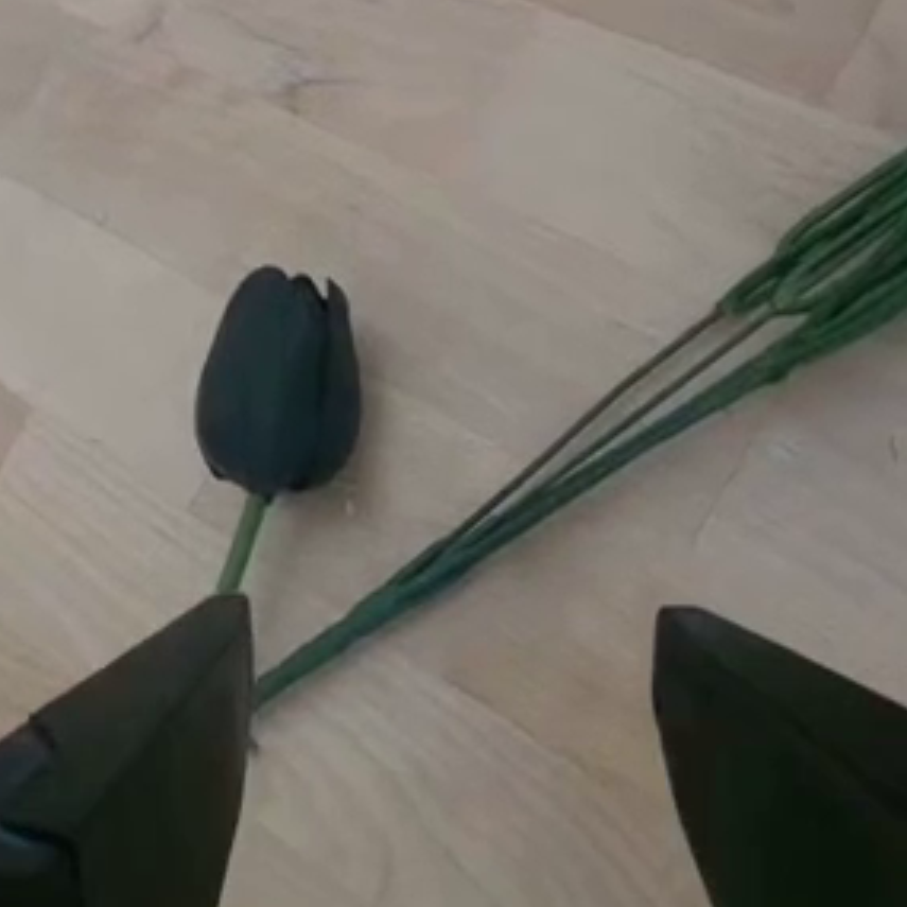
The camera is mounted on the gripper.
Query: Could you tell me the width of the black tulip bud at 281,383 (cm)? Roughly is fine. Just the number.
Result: 3
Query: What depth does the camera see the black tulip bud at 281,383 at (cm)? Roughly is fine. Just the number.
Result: 20
